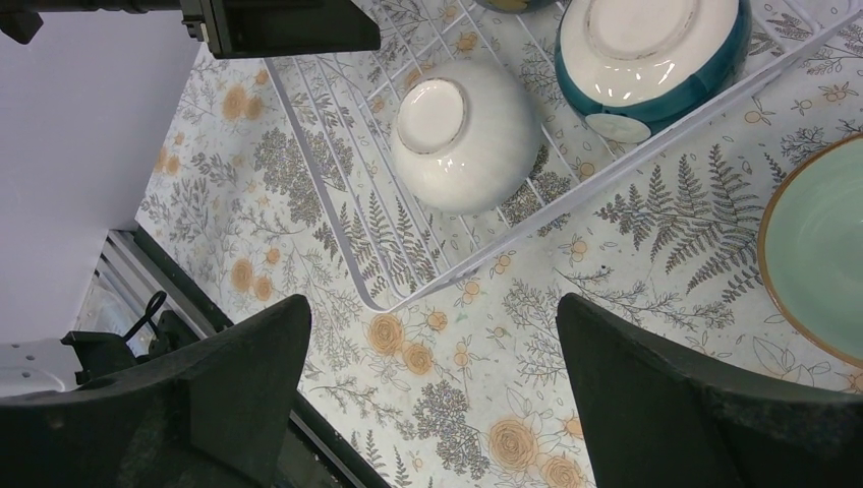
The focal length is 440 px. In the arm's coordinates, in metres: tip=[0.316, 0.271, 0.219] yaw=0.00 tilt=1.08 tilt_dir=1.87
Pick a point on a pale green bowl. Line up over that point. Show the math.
Pale green bowl: pixel (810, 236)
Where the gripper would land: (574, 302)
Offset right in the picture ≈ 0.144 m
Offset up in the picture ≈ 0.038 m
Picture right, in the arm's axes = (cos(yaw), sin(yaw)) = (cos(0.00), sin(0.00)) = (1.000, 0.000)
Picture up, in the arm's axes = (-sin(yaw), cos(yaw)) = (0.000, 1.000)
Move = offset right * picture right + offset up * picture up = 0.144 * (1.000, 0.000) + 0.038 * (0.000, 1.000) = (0.144, 0.038) m
Goal = tip + move = (0.316, 0.271) + (0.144, 0.038) = (0.460, 0.309) m
Distance to move = sqrt(0.144^2 + 0.038^2) = 0.149 m
Lined up to begin with (within 0.02 m)? 0.149 >= 0.02, so no
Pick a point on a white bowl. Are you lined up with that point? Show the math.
White bowl: pixel (468, 129)
Where the gripper would land: (574, 302)
Offset right in the picture ≈ -0.044 m
Offset up in the picture ≈ 0.114 m
Picture right, in the arm's axes = (cos(yaw), sin(yaw)) = (cos(0.00), sin(0.00)) = (1.000, 0.000)
Picture up, in the arm's axes = (-sin(yaw), cos(yaw)) = (0.000, 1.000)
Move = offset right * picture right + offset up * picture up = -0.044 * (1.000, 0.000) + 0.114 * (0.000, 1.000) = (-0.044, 0.114) m
Goal = tip + move = (0.316, 0.271) + (-0.044, 0.114) = (0.272, 0.385) m
Distance to move = sqrt((-0.044)^2 + 0.114^2) = 0.122 m
Lined up (within 0.02 m)? 0.122 >= 0.02, so no
